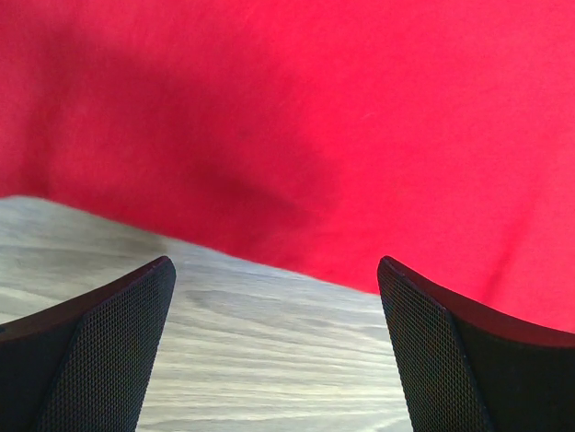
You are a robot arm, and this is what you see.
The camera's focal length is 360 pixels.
Query: Which is the more distant of pixel (264, 410) and pixel (148, 169)? Reply in plain English.
Result: pixel (264, 410)
Query: Give me the range from the camera to pixel (65, 260). Reply in plain English.
Result: It's roughly 0.145 m from the lens.
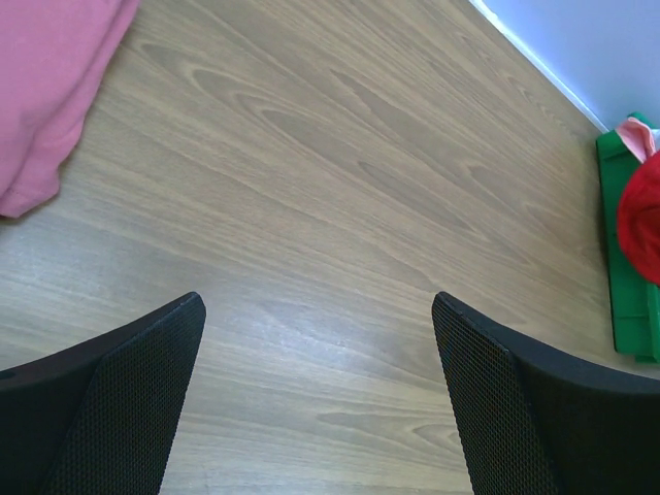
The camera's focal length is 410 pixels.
Query: Which is the more distant of pixel (158, 375) and pixel (360, 317)? Reply in plain English.
Result: pixel (360, 317)
Query: Give me the range from the camera to pixel (230, 222). Reply in plain English.
Result: It's roughly 0.288 m from the lens.
